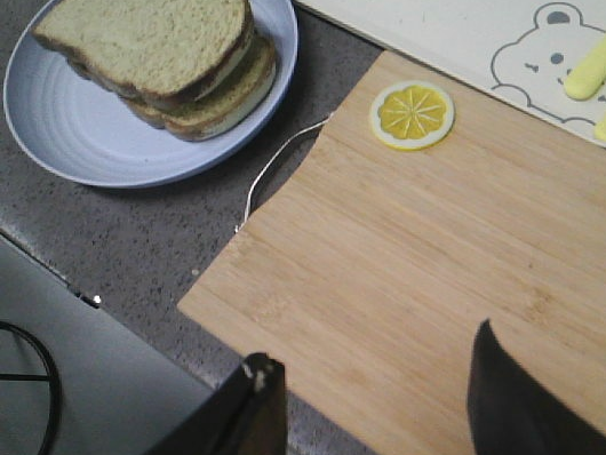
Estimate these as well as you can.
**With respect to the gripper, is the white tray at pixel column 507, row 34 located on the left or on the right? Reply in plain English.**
To line up with the white tray at pixel column 507, row 34, the gripper must shift right.

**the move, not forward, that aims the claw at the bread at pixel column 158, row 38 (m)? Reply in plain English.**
Centering the claw on the bread at pixel column 158, row 38 means moving it 0.147m left and 0.061m up.

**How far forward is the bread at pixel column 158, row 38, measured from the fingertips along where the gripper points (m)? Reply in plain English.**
The forward offset of the bread at pixel column 158, row 38 from the gripper's fingertips along the tool axis is 0.317m.

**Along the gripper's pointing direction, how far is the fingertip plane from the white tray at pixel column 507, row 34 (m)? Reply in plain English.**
The gripper's remaining advance to be level with the white tray at pixel column 507, row 34 is 0.357m.

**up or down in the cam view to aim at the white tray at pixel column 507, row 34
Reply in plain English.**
From the wrist cam's viewpoint, getting the tool on the white tray at pixel column 507, row 34 means going up.

